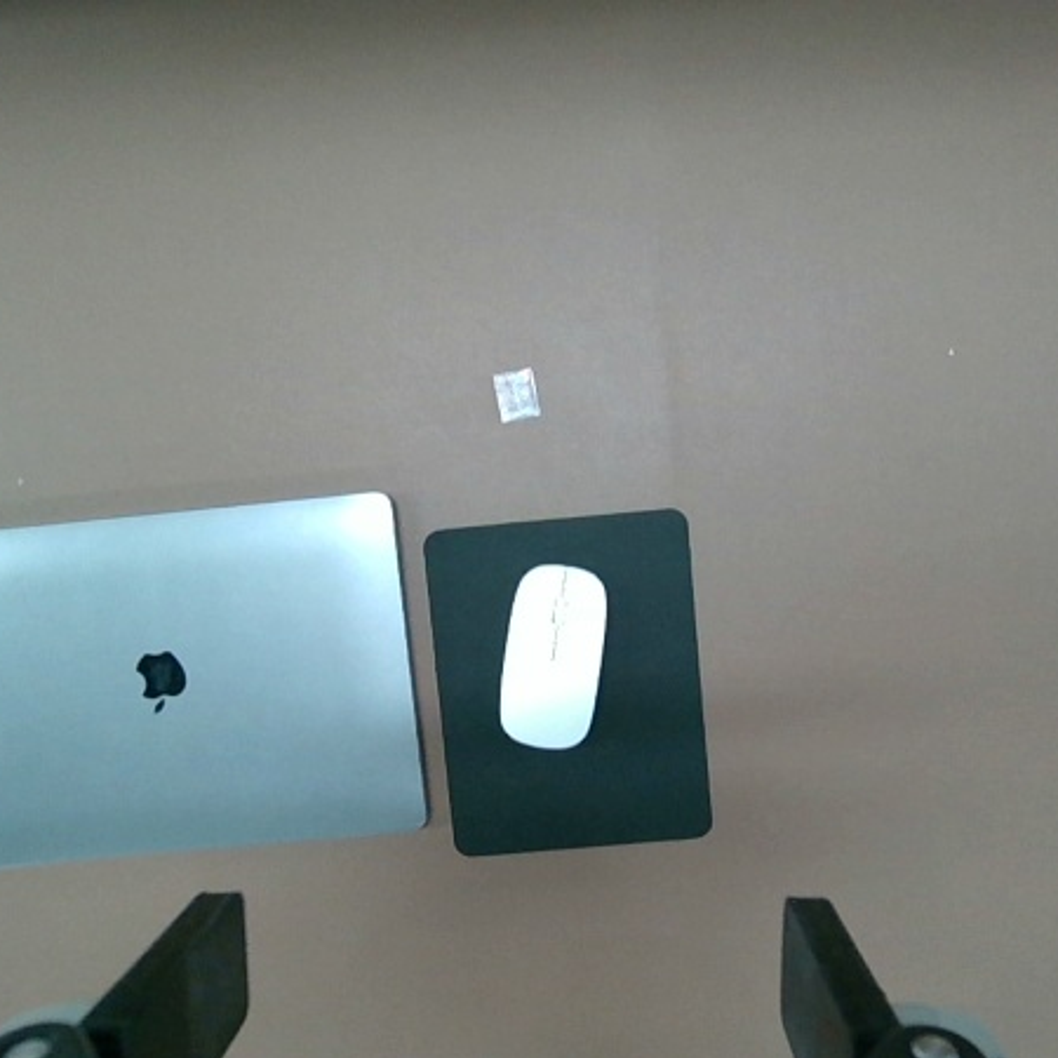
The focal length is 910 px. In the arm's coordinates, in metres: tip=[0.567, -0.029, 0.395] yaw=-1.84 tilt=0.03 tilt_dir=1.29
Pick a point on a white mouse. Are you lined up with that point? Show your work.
White mouse: pixel (558, 617)
Spot straight below the gripper: (576, 620)
Error right in the picture ~ -0.011 m
Error up in the picture ~ 0.002 m
Picture right, in the arm's axes = (cos(yaw), sin(yaw)) = (cos(-1.84), sin(-1.84)) = (-0.266, -0.964)
Picture up, in the arm's axes = (-sin(yaw), cos(yaw)) = (0.964, -0.266)
Move = error right * picture right + error up * picture up = -0.011 * (-0.266, -0.964) + 0.002 * (0.964, -0.266) = (0.005, 0.010) m
Target = tip + move = (0.567, -0.029) + (0.005, 0.010) = (0.572, -0.019) m
Distance to move = sqrt(0.005**2 + 0.010**2) = 0.011 m
Lined up (within 0.02 m)? 0.011 < 0.02, so yes
